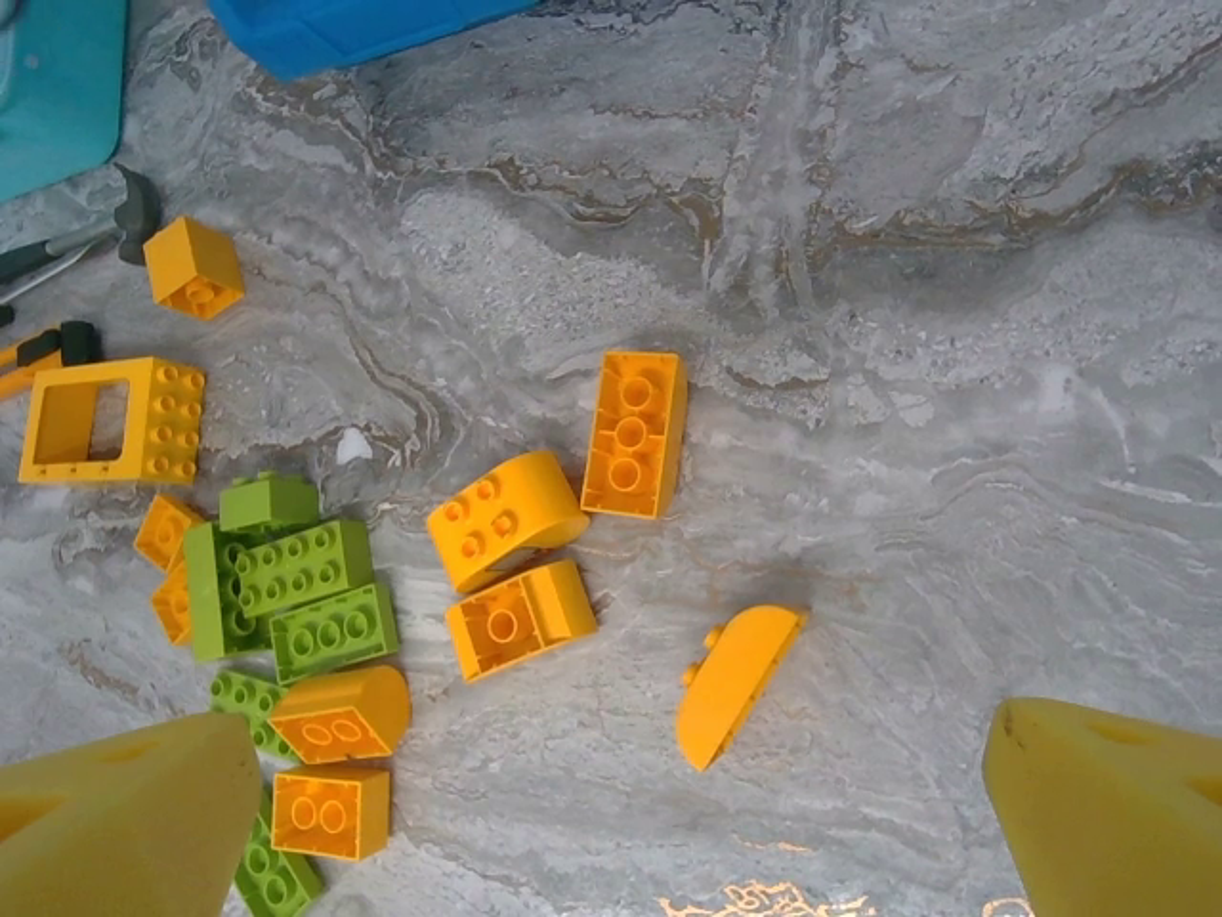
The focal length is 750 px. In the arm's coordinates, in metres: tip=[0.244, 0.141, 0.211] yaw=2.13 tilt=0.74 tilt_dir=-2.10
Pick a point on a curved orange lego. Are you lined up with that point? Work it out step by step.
Curved orange lego: at (749, 648)
Spot straight below the gripper: (832, 651)
Gap right in the picture ≈ -0.023 m
Gap up in the picture ≈ 0.003 m
Picture right, in the arm's axes = (cos(yaw), sin(yaw)) = (cos(2.13), sin(2.13)) = (-0.531, 0.848)
Picture up, in the arm's axes = (-sin(yaw), cos(yaw)) = (-0.848, -0.531)
Move = gap right × picture right + gap up × picture up = -0.023 × (-0.531, 0.848) + 0.003 × (-0.848, -0.531) = (0.010, -0.021) m
Goal = tip + move = (0.244, 0.141) + (0.010, -0.021) = (0.254, 0.120) m
Distance to move = √(0.010² + (-0.021)²) = 0.023 m
Lined up (within 0.02 m)? 0.023 ≥ 0.02, so no
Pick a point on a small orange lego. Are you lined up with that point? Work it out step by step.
Small orange lego: at (520, 511)
Spot straight below the gripper: (832, 651)
Gap right in the picture ≈ -0.106 m
Gap up in the picture ≈ 0.055 m
Picture right, in the arm's axes = (cos(yaw), sin(yaw)) = (cos(2.13), sin(2.13)) = (-0.531, 0.848)
Picture up, in the arm's axes = (-sin(yaw), cos(yaw)) = (-0.848, -0.531)
Move = gap right × picture right + gap up × picture up = -0.106 × (-0.531, 0.848) + 0.055 × (-0.848, -0.531) = (0.010, -0.119) m
Goal = tip + move = (0.244, 0.141) + (0.010, -0.119) = (0.254, 0.022) m
Distance to move = √(0.010² + (-0.119)²) = 0.119 m
Lined up (within 0.02 m)? 0.119 ≥ 0.02, so no
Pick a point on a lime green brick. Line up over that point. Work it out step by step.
Lime green brick: at (346, 629)
Spot straight below the gripper: (832, 651)
Gap right in the picture ≈ -0.211 m
Gap up in the picture ≈ 0.009 m
Picture right, in the arm's axes = (cos(yaw), sin(yaw)) = (cos(2.13), sin(2.13)) = (-0.531, 0.848)
Picture up, in the arm's axes = (-sin(yaw), cos(yaw)) = (-0.848, -0.531)
Move = gap right × picture right + gap up × picture up = -0.211 × (-0.531, 0.848) + 0.009 × (-0.848, -0.531) = (0.104, -0.184) m
Goal = tip + move = (0.244, 0.141) + (0.104, -0.184) = (0.348, -0.043) m
Distance to move = √(0.104² + (-0.184)²) = 0.211 m
Lined up already (within 0.02 m)? 0.211 ≥ 0.02, so no
